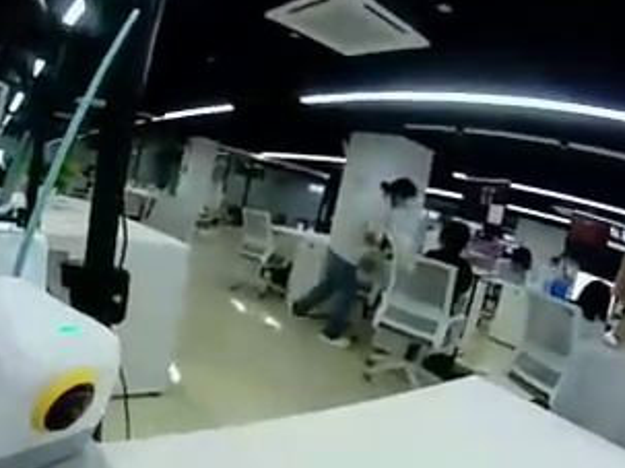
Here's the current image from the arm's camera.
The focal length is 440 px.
depth of pixel (333, 275) - 3.79 meters
pixel (182, 438)/pixel (302, 5) farther from lens - pixel (302, 5)
pixel (3, 114) camera range - 3.24 meters
depth of pixel (120, 299) - 0.44 meters
